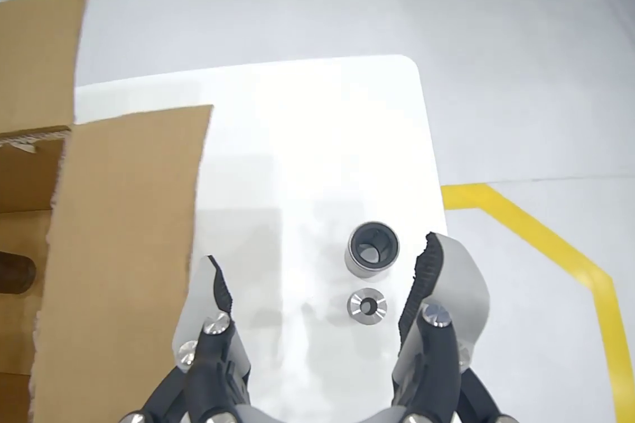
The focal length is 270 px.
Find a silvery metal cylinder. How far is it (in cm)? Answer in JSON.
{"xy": [372, 250], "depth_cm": 33.8}
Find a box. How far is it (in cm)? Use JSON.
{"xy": [96, 201], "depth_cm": 17.6}
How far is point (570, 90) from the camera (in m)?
1.088
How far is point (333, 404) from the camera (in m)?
0.304
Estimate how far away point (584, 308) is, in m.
0.881
